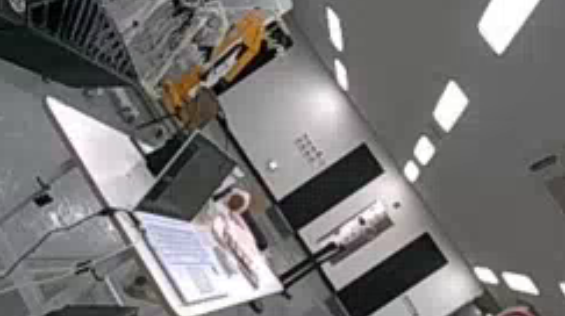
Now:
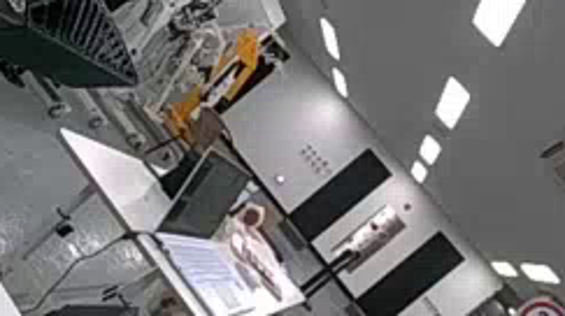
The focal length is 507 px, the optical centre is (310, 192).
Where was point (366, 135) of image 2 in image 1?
[361, 130]
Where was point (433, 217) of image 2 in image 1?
[421, 217]
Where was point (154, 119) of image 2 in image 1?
[150, 94]
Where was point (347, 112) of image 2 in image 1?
[345, 105]
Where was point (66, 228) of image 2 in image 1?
[44, 198]
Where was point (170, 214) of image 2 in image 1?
[151, 194]
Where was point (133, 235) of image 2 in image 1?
[111, 212]
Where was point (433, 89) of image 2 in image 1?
[433, 90]
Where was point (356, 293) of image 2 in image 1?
[338, 286]
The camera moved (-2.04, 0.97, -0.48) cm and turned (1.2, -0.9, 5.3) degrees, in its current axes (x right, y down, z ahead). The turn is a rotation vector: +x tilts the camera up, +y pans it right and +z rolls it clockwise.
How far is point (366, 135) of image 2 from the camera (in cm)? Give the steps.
In image 1: (361, 130)
Lens distortion: small
Corrected for the turn = (361, 130) rotated by (-1.2, 0.9, -5.3) degrees = (363, 136)
Shift in x = 363 - 366 = -3 px, too small to triangulate
Depth ~ 855.1 cm
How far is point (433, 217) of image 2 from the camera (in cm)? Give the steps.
In image 1: (421, 217)
Lens distortion: small
Corrected for the turn = (421, 217) rotated by (-1.2, 0.9, -5.3) degrees = (432, 217)
Shift in x = 432 - 433 = -1 px, too small to triangulate
Depth ~ 875.3 cm
